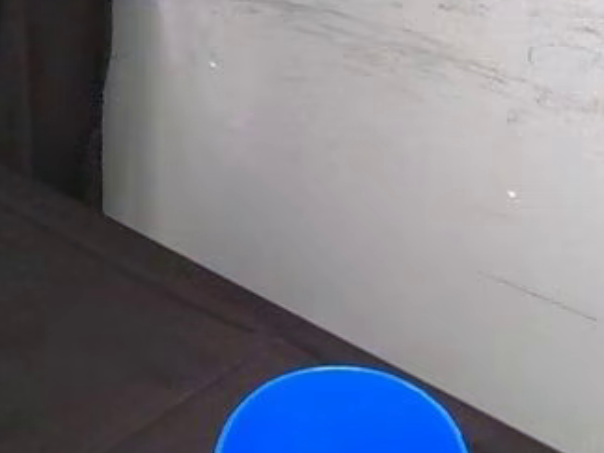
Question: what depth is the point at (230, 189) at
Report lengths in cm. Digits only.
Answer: 93.3

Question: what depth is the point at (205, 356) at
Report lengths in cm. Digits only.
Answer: 48.6

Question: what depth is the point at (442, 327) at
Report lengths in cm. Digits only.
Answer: 78.2

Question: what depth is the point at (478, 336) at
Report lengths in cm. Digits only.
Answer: 75.5

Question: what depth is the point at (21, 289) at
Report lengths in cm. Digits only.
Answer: 53.5

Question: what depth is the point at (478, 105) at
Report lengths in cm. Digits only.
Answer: 68.9

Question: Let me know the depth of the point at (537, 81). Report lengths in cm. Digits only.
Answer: 64.7

